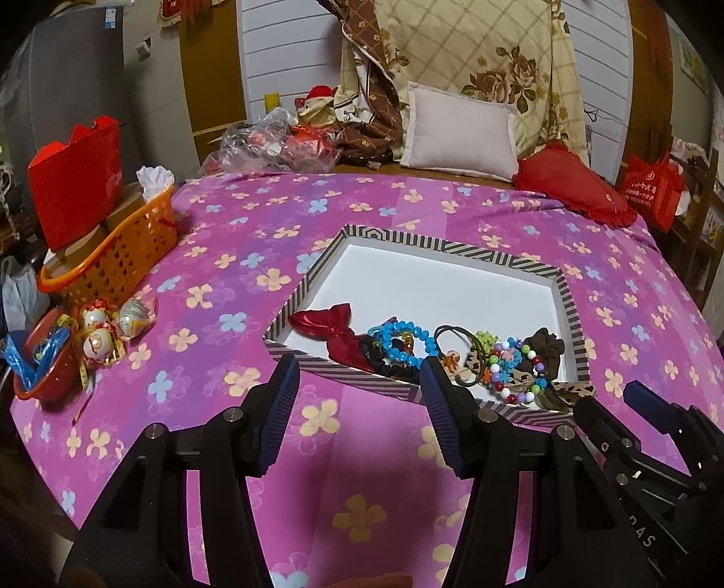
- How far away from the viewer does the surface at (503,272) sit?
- 35.7 centimetres
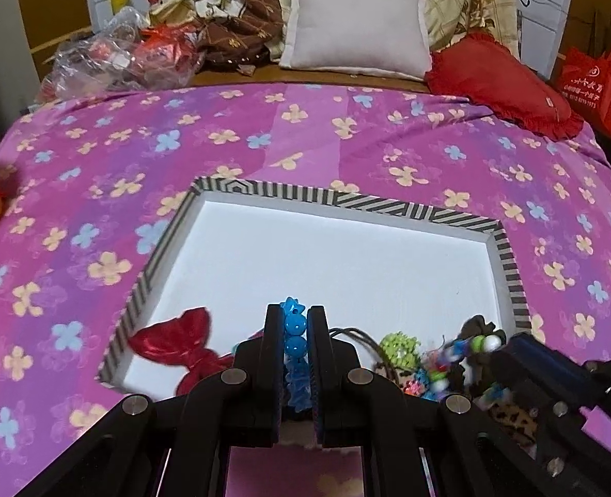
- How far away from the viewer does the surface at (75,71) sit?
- 49.5 centimetres
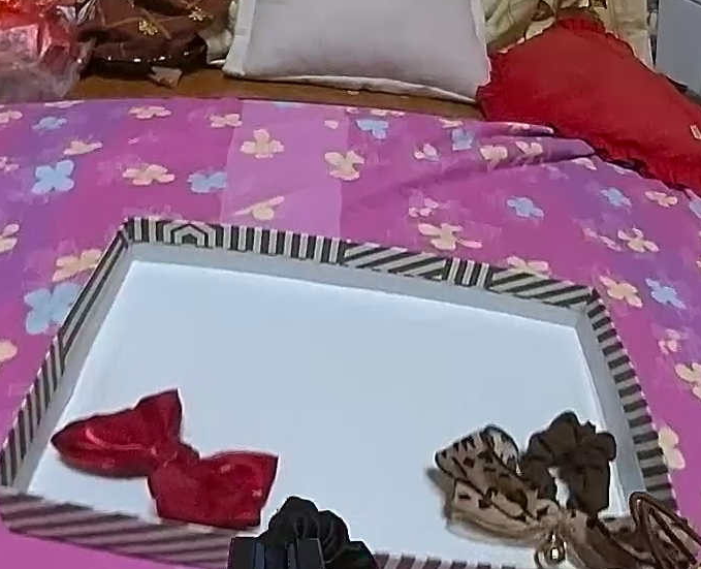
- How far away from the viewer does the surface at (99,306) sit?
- 35.9 centimetres
